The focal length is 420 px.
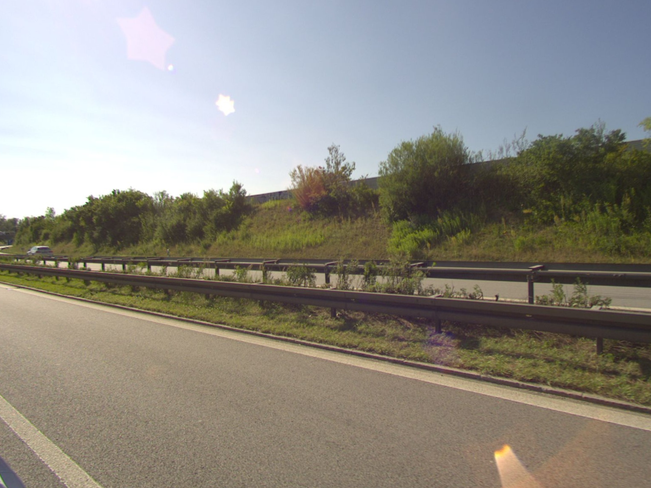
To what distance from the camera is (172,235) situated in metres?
47.4

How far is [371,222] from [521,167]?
34.2 feet

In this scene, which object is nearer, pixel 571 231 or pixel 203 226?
pixel 571 231

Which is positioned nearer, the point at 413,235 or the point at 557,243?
the point at 557,243

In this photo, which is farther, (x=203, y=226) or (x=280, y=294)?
(x=203, y=226)

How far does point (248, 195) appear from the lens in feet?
151

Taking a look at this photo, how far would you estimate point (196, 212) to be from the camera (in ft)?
152

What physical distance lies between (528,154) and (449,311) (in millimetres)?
22485

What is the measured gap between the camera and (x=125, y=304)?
11.1 metres

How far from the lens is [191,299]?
10471 mm

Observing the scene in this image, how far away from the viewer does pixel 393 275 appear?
7.64 meters

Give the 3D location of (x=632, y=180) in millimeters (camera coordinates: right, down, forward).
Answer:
(14838, -2990, 20647)

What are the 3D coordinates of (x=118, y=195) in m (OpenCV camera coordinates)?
(-30.87, -7.11, 62.58)

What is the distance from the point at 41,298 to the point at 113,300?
4.16 m

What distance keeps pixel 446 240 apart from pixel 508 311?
20439 mm

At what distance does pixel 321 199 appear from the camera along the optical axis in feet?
116

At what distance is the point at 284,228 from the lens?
36686 millimetres

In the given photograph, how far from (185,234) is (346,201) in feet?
67.6

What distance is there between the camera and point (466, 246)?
2352 centimetres

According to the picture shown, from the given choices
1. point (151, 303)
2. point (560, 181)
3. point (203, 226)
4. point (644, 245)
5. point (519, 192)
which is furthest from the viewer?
point (203, 226)

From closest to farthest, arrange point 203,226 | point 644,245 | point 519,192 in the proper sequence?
1. point 644,245
2. point 519,192
3. point 203,226

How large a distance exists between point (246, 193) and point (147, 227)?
16.4 meters

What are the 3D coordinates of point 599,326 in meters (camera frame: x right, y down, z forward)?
(2.92, 0.86, 4.56)
